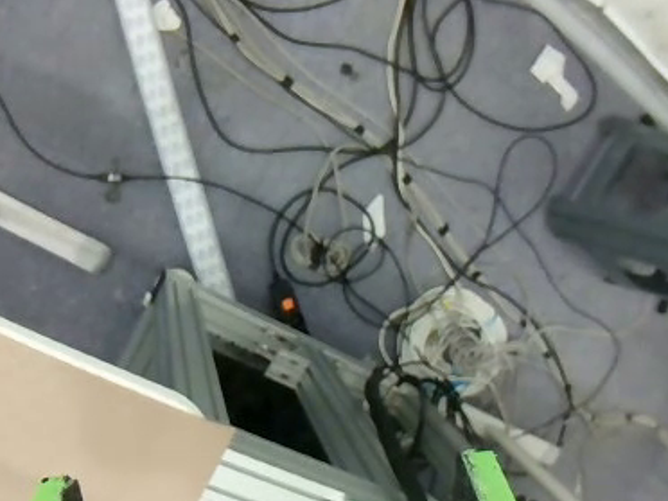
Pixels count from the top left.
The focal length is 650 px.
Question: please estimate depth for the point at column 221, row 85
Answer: roughly 48.5 in

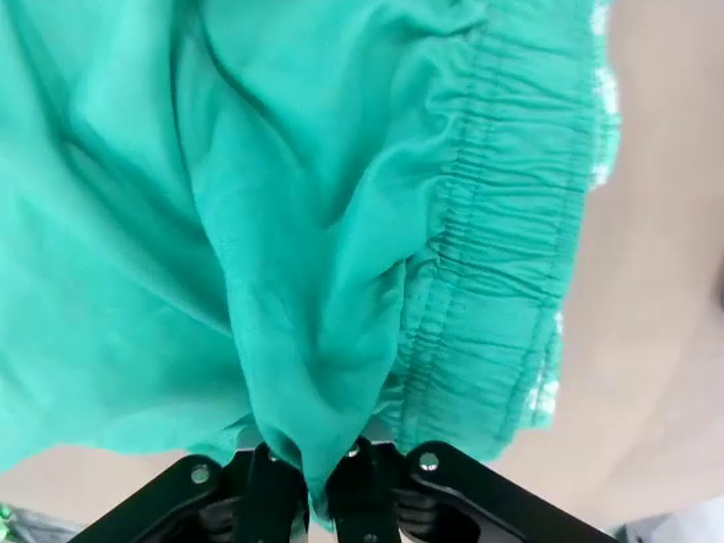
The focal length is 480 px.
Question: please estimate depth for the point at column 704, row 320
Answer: roughly 7.8 in

